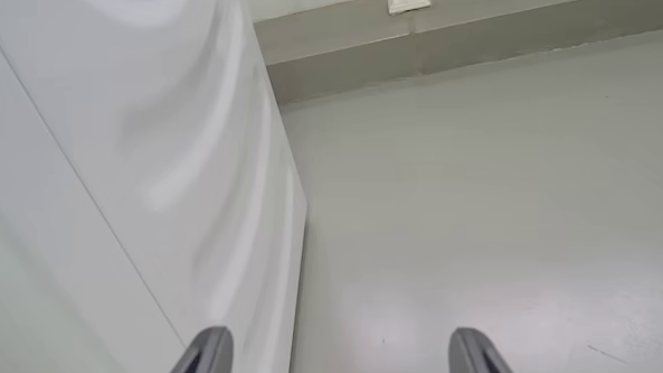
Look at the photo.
Input: Distance of the point at 569,95 from the lens? In cm, please. No need to be exact. Digits only.
Output: 87
Input: Which has the lower depth value, the point at 313,218 or the point at 485,272?
Output: point at 485,272
Input: So which is further, the point at 290,31 or the point at 366,348?
Output: point at 290,31
Input: Give an estimate of the distance between the point at 569,95 and the point at 290,31. In cm, please. No need to be exact. Digits only.
Output: 54
Input: How far off is the point at 642,7 from whoever took this picture? In cm, please. No need to be exact. Digits only.
Output: 94
Input: The point at 313,218 to the point at 366,348, how far? In cm, please. No need to be exact. Digits only.
Output: 25
Input: How much is the distance from the point at 404,65 to the point at 642,7? In cm, please. No need to be exact. Digits only.
Output: 38
